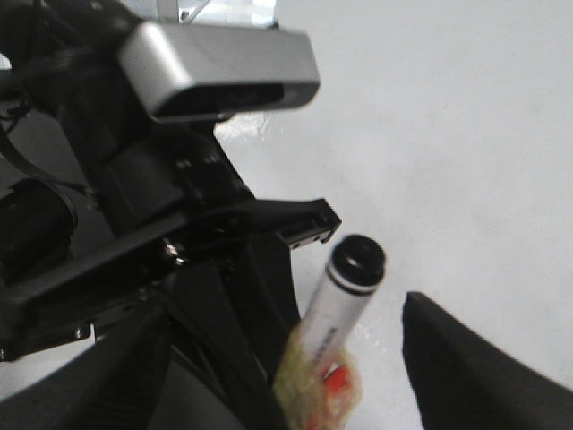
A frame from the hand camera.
Input: Estimate the camera's range to pixel (x=98, y=121). Answer in a sentence.
Output: The distance from the camera to pixel (x=98, y=121) is 170 millimetres.
Input: Give an estimate of the distance between pixel (x=192, y=283) and pixel (x=98, y=121). Answer in a sentence.
Output: The estimated distance from pixel (x=98, y=121) to pixel (x=192, y=283) is 73 millimetres.
Input: At what distance from the camera does pixel (x=309, y=323) appear? Answer in a sentence.
Output: The z-distance from the camera to pixel (x=309, y=323) is 132 millimetres.
